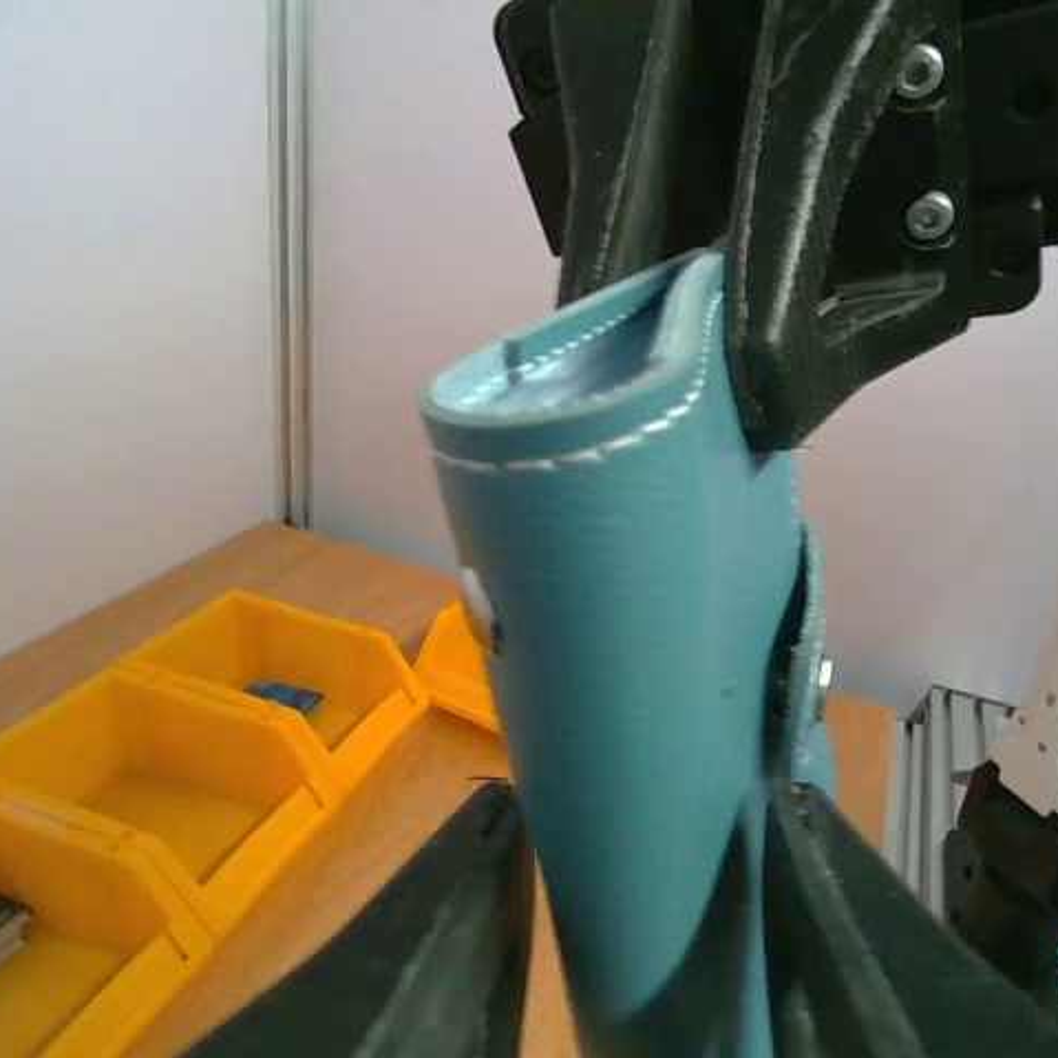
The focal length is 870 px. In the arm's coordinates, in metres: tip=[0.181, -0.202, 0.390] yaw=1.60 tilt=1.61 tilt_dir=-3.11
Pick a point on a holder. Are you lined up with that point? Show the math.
Holder: at (617, 597)
Going straight down, the gripper lands at: (648, 829)
Gap right in the image ≈ -0.007 m
Gap up in the image ≈ -0.019 m, ignoring height (the point only appears above the landing spot because of the viewpoint)
Image right, in the arm's axes = (cos(yaw), sin(yaw)) = (cos(1.60), sin(1.60)) = (-0.029, 1.000)
Image up, in the arm's axes = (-sin(yaw), cos(yaw)) = (-1.000, -0.029)
Move = gap right * image right + gap up * image up = -0.007 * (-0.029, 1.000) + (-0.019) * (-1.000, -0.029) = (0.019, -0.006) m
Target = tip + move = (0.181, -0.202) + (0.019, -0.006) = (0.200, -0.208) m
Distance to move = sqrt(0.019^2 + (-0.006)^2) = 0.01992 m
Lined up (within 0.02 m)? 0.01992 < 0.02, so yes
